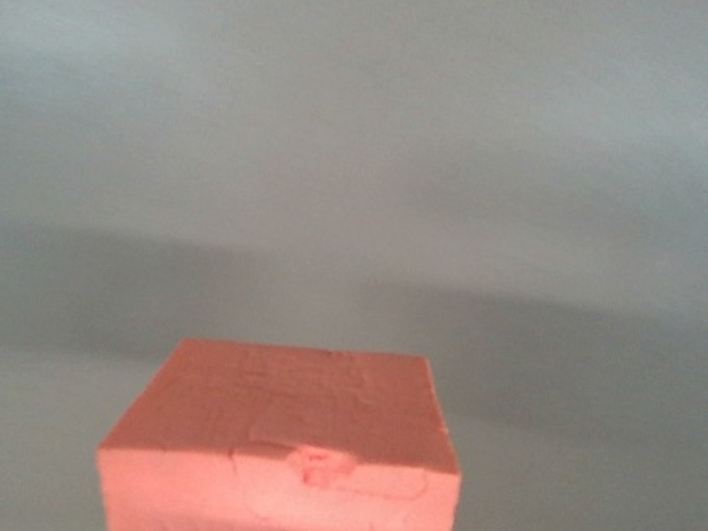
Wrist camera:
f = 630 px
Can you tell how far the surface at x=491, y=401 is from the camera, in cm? 31.0 centimetres
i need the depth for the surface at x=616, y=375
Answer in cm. 30.5 centimetres
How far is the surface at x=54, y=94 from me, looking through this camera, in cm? 28.4 centimetres
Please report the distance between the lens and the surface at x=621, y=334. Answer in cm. 30.0 centimetres
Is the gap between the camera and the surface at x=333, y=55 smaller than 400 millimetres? yes
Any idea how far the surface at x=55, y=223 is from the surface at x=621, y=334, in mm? 277 millimetres
